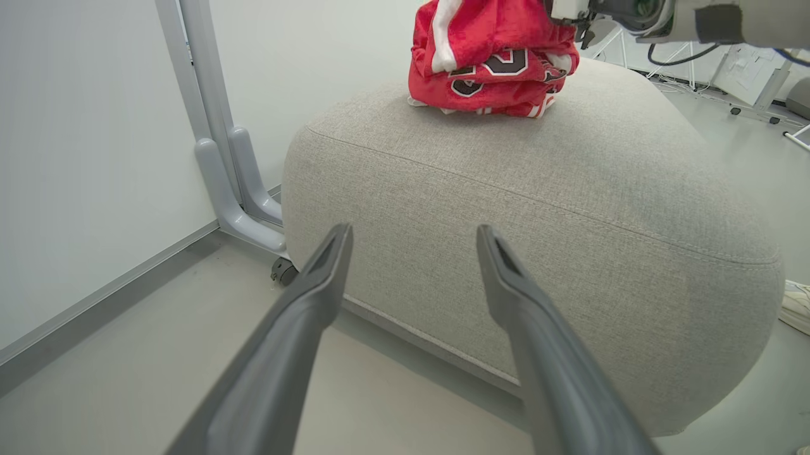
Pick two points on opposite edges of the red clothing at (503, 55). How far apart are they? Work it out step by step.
True size ≈ 17.2 cm
Opposite edges: (412, 48), (577, 62)
Apparent size = √((577 − 412)² + (62 − 48)²) = 166 px
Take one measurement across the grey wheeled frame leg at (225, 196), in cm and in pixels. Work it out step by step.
True size ≈ 19.0 cm
Opposite edges: (195, 154), (264, 248)
Apparent size = √((264 − 195)² + (248 − 154)²) = 117 px
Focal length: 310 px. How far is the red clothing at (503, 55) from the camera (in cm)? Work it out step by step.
Depth = focal length × true size ÷ apparent size = 310 × 17.2 ÷ 166 = 32.1 cm
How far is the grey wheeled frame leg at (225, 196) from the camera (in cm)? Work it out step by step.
Depth = focal length × true size ÷ apparent size = 310 × 19.0 ÷ 117 = 50.3 cm
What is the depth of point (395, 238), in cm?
32.1
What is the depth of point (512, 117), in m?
0.347
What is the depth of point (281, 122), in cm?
63.7
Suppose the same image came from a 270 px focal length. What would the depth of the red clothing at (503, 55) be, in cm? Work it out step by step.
Depth = focal length × true size ÷ apparent size = 270 × 17.2 ÷ 166 = 28.0 cm
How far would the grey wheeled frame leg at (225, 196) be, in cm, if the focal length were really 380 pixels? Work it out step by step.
Depth = focal length × true size ÷ apparent size = 380 × 19.0 ÷ 117 = 61.7 cm
